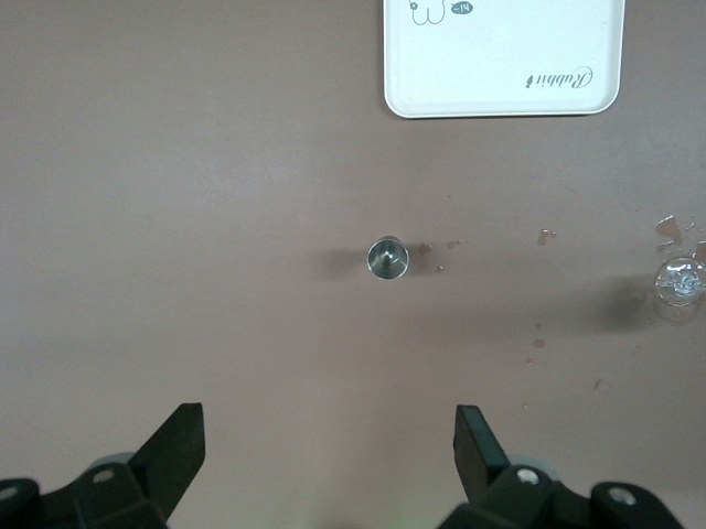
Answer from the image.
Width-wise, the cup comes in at 2 inches.
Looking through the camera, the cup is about 24 inches away.
